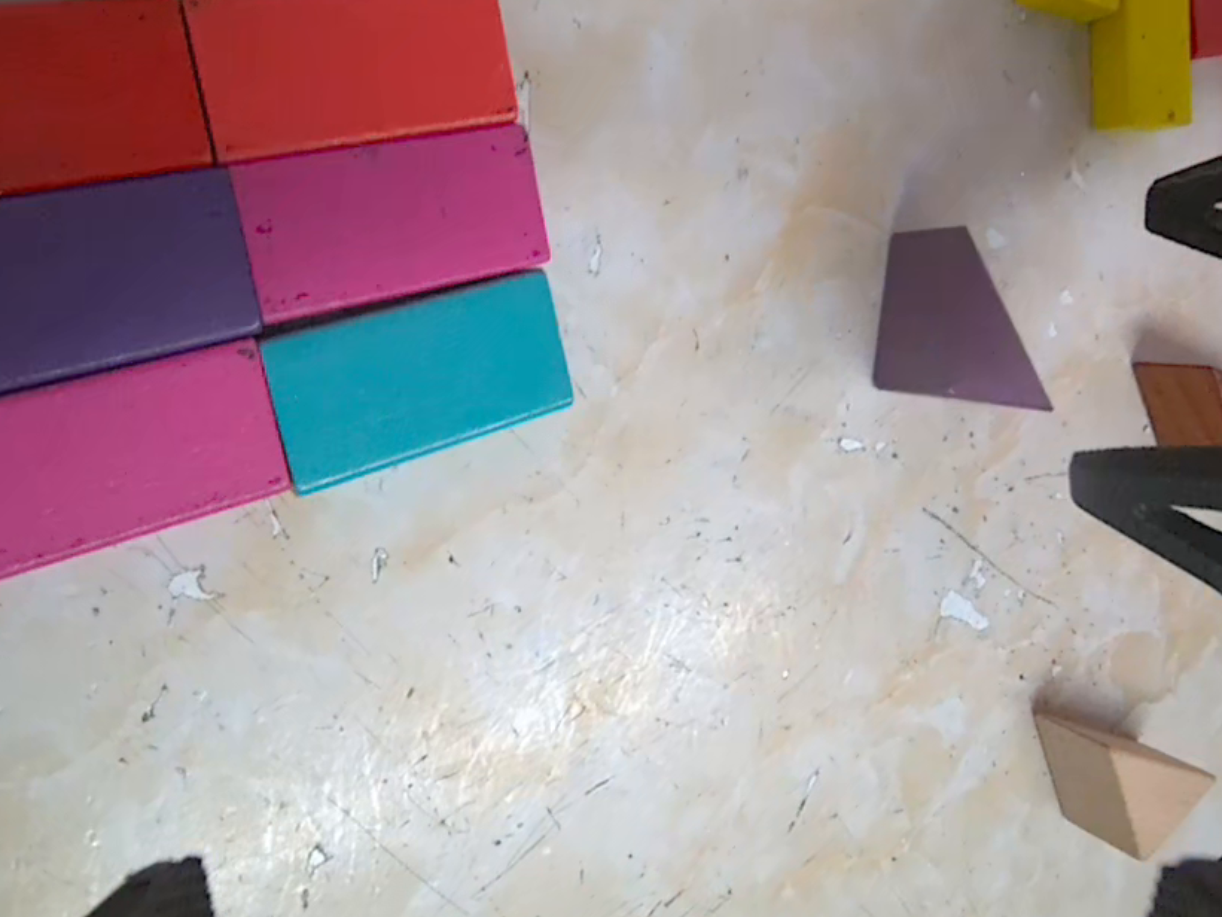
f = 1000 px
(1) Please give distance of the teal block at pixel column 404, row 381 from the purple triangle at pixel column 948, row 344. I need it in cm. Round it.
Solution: 14 centimetres
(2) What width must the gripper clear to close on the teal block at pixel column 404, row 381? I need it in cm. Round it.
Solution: 3 centimetres
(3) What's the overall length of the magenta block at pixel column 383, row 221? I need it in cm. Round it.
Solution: 6 centimetres
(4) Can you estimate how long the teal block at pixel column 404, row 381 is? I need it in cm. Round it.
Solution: 6 centimetres
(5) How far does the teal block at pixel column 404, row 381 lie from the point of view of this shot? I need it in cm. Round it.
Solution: 20 centimetres
